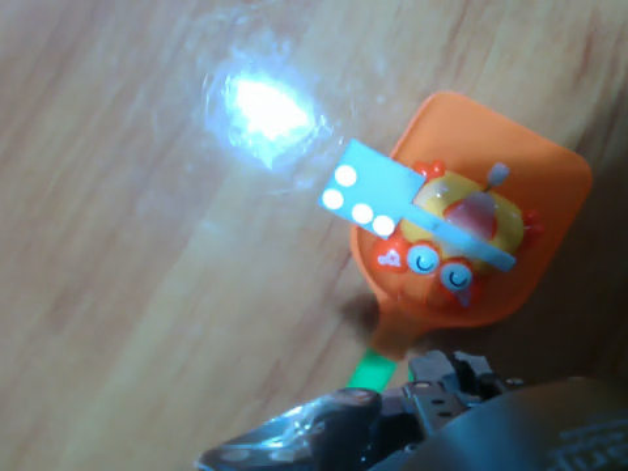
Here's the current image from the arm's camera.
Q: Looking at this photo, what's the depth of pixel [346, 275]? Measure in centimetres.
A: In this image, the depth of pixel [346, 275] is roughly 34.1 cm.
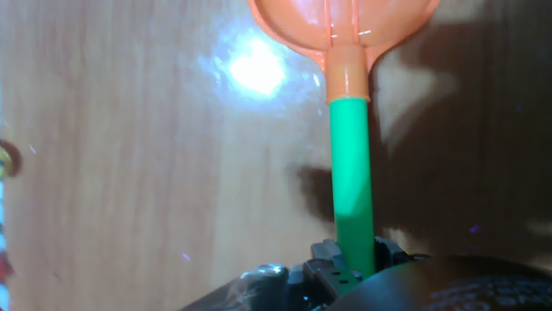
Q: Looking at this photo, what's the depth of pixel [57, 222]? Measure in centimetres.
A: In this image, the depth of pixel [57, 222] is roughly 31.6 cm.
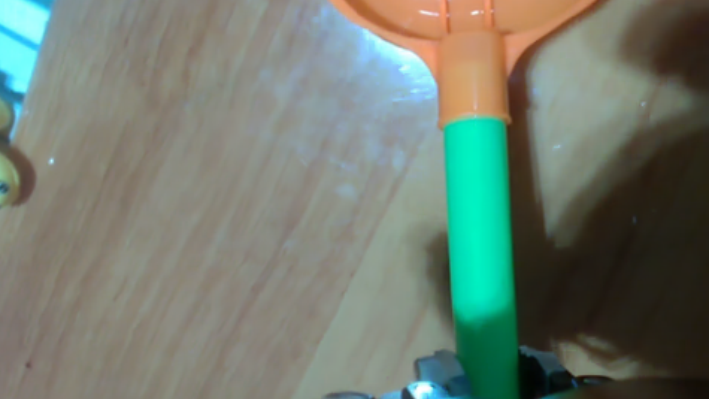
Q: Looking at this photo, what's the depth of pixel [608, 94]? Measure in centimetres.
A: In this image, the depth of pixel [608, 94] is roughly 25.1 cm.
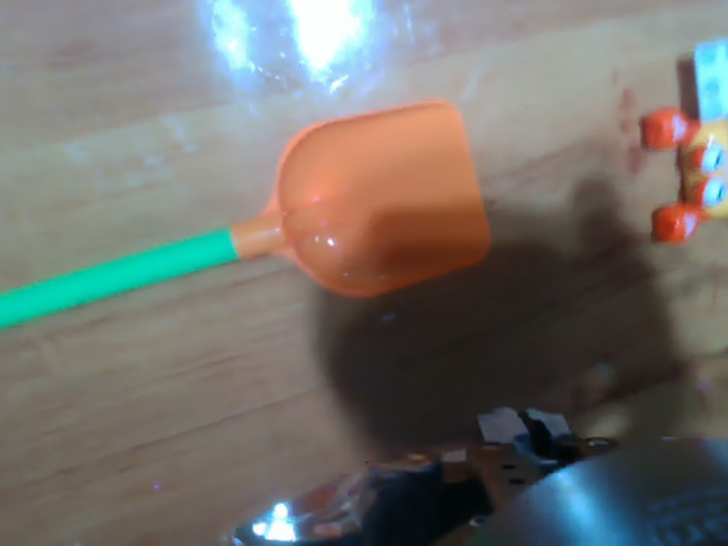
Q: Looking at this photo, what's the depth of pixel [146, 439]? Measure in centimetres.
A: In this image, the depth of pixel [146, 439] is roughly 44.1 cm.
